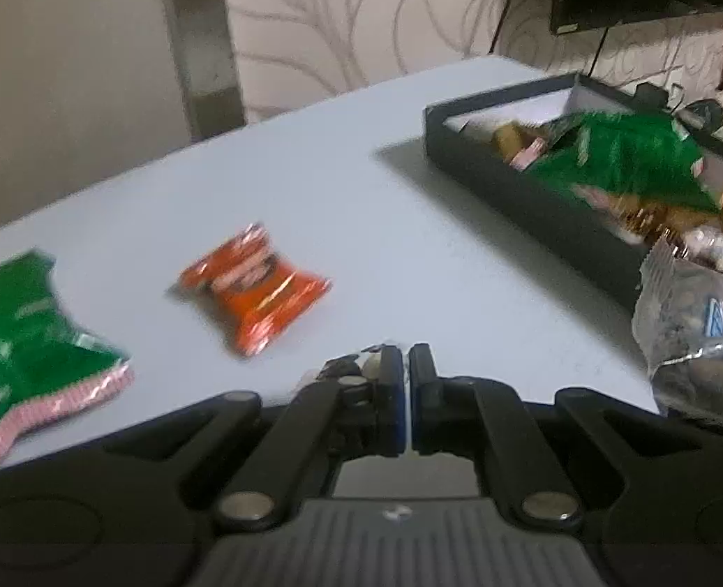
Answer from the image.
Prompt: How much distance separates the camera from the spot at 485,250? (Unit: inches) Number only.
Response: 12

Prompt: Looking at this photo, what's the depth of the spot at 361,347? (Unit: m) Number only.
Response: 0.26

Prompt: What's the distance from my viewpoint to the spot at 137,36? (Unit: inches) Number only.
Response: 16

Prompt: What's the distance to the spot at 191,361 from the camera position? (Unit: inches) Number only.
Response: 10

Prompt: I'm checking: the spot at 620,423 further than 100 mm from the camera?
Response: No

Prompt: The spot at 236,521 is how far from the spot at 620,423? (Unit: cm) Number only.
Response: 6

